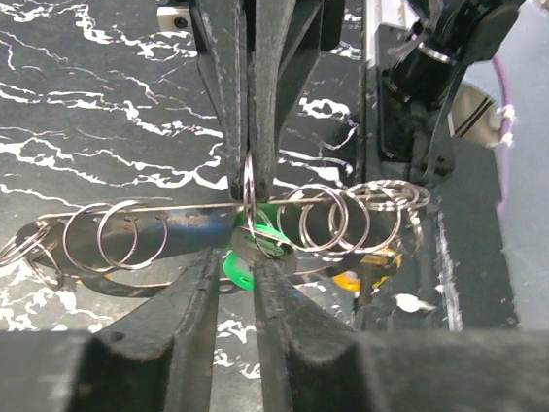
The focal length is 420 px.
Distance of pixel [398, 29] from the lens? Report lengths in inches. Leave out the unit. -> 19.3
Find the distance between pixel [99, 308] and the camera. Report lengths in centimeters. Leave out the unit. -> 25.9
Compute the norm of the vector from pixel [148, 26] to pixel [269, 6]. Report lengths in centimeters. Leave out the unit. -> 33.7
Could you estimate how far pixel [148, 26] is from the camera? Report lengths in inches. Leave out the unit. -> 16.3
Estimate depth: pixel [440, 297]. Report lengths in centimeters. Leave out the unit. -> 32.2
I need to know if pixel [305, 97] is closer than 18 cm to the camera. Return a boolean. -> false
